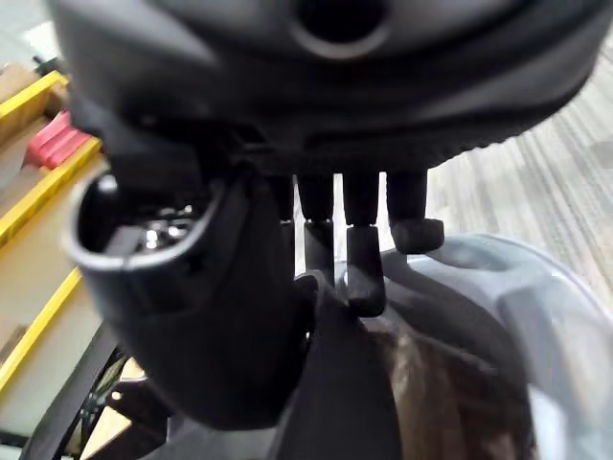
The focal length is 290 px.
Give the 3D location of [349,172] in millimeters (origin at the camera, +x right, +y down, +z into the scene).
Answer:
(10, -18, 83)

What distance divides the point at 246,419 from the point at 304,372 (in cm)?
1.6

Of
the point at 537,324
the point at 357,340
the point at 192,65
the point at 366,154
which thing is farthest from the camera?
the point at 537,324

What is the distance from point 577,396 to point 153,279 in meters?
0.150

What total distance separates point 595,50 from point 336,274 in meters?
0.115

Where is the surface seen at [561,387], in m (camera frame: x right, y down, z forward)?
(0.097, 0.060, 0.112)

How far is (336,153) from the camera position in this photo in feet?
0.221

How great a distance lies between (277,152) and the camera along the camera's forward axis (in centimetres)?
6.1

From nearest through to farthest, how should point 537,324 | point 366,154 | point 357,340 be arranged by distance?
point 366,154 → point 357,340 → point 537,324

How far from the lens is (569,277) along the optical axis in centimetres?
13.2

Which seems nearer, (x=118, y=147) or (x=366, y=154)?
(x=118, y=147)

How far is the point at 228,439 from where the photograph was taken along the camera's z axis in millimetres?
62

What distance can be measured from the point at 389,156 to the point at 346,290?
0.233ft

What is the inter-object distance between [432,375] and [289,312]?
0.102 m

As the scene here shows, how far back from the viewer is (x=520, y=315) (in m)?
0.133

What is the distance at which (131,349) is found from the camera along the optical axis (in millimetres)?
49

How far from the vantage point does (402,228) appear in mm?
122

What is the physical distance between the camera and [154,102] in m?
0.047

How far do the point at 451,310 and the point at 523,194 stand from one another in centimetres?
63.3

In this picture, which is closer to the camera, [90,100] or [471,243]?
[90,100]

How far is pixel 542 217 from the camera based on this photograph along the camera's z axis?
0.583 m

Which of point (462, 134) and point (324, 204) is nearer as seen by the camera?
point (462, 134)

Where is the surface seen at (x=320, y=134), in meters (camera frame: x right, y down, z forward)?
(0.001, -0.019, 0.056)
